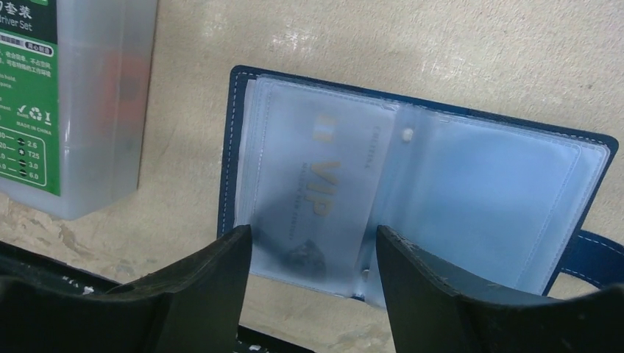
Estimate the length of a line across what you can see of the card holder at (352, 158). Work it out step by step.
True size ≈ 15.0 cm
Edges: (223, 169), (571, 235)
Size in the image = √((571 - 223)² + (235 - 169)²) = 354 px
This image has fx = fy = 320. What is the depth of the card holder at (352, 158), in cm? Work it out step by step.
Distance from the camera = focal length · true size / size in the image = 320 · 15.0 / 354 = 13.6 cm
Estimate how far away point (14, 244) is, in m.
0.201
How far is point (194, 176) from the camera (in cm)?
16.3
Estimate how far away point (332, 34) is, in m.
0.133
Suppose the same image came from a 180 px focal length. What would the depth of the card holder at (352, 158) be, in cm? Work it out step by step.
Distance from the camera = focal length · true size / size in the image = 180 · 15.0 / 354 = 7.6 cm
